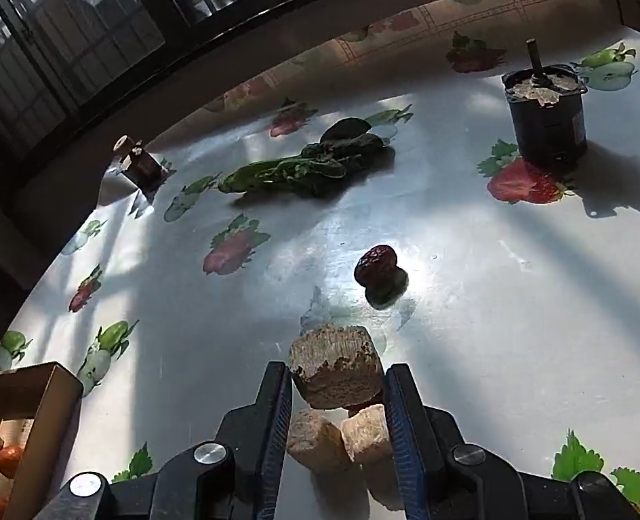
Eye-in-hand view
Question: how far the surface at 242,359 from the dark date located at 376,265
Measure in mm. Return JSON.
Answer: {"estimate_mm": 111}

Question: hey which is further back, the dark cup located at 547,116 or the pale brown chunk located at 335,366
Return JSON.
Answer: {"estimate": "dark cup"}

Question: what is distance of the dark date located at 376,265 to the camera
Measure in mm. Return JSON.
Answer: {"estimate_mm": 261}

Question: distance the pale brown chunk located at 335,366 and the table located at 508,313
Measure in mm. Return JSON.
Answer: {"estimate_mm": 137}

